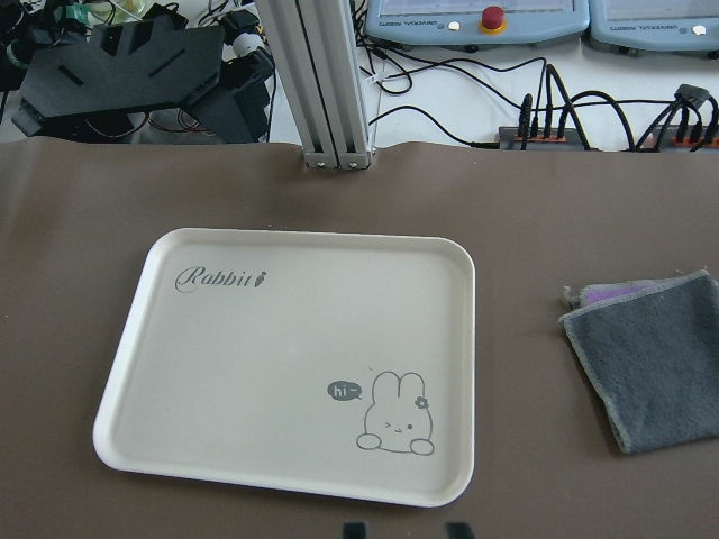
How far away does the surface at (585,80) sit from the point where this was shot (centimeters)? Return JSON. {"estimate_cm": 67.4}
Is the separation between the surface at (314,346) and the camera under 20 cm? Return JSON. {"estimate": false}
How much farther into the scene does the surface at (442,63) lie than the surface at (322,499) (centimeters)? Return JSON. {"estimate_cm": 32.4}
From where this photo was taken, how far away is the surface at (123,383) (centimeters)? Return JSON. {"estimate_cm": 45.3}
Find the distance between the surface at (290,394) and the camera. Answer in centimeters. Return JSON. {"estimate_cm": 43.3}
